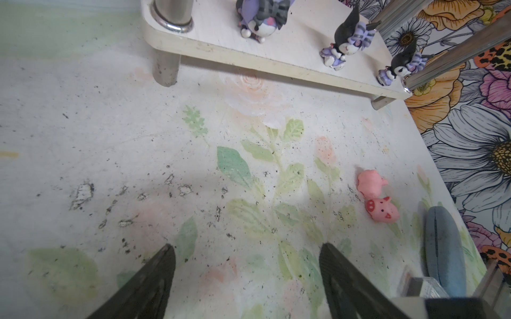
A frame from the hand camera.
Q: For alignment with the figurine located at (354, 36), how much vertical motion in the tool frame does the gripper need?
A: up by 108 mm
Q: What lateral offset separates the small pink plastic pig located at (380, 208) from the gripper's fingertips?
A: right by 196 mm
Q: The small pink plastic pig located at (380, 208) is how far from the camera?
A: 263 mm
